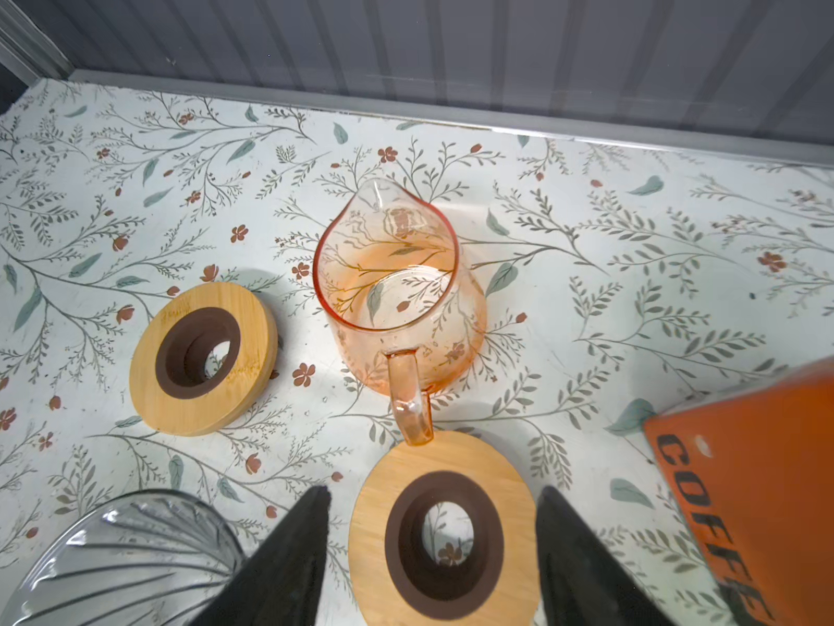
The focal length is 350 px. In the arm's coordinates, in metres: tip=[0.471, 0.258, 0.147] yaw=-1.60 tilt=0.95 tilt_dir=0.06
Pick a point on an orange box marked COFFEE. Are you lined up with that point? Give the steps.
Orange box marked COFFEE: at (789, 488)
Spot straight below the gripper: (455, 502)
Error right in the picture ≈ 0.123 m
Error up in the picture ≈ 0.004 m
Picture right, in the arm's axes = (cos(yaw), sin(yaw)) = (cos(-1.60), sin(-1.60)) = (-0.029, -1.000)
Picture up, in the arm's axes = (-sin(yaw), cos(yaw)) = (1.000, -0.029)
Move = error right × picture right + error up × picture up = 0.123 × (-0.029, -1.000) + 0.004 × (1.000, -0.029) = (0.000, -0.123) m
Goal = tip + move = (0.471, 0.258) + (0.000, -0.123) = (0.471, 0.135) m
Length of the move = √(0.000² + (-0.123)²) = 0.123 m
Lined up (within 0.02 m)? 0.123 ≥ 0.02, so no
